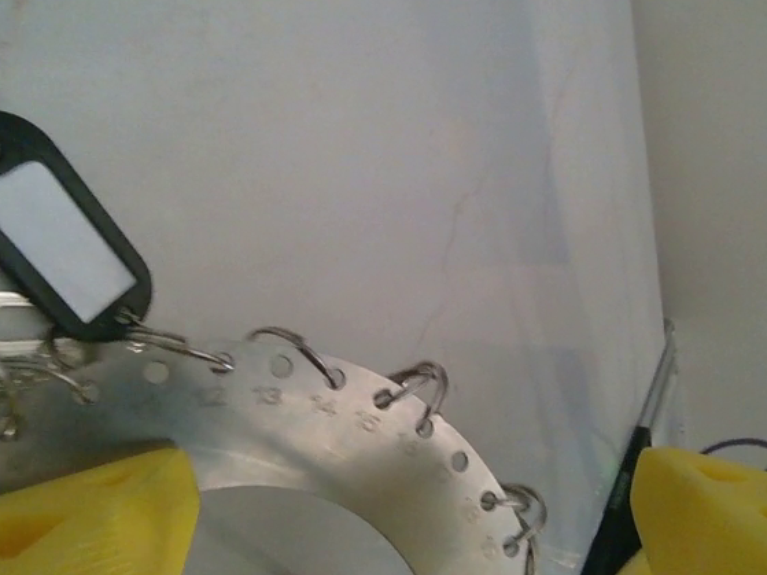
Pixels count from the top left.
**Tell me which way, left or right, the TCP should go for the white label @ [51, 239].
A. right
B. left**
B

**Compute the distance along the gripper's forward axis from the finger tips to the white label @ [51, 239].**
0.025m

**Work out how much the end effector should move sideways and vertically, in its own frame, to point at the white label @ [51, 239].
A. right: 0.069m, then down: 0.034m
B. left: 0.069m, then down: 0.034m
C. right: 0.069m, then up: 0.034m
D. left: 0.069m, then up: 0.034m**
D

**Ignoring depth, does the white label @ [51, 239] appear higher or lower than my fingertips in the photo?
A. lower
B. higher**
B

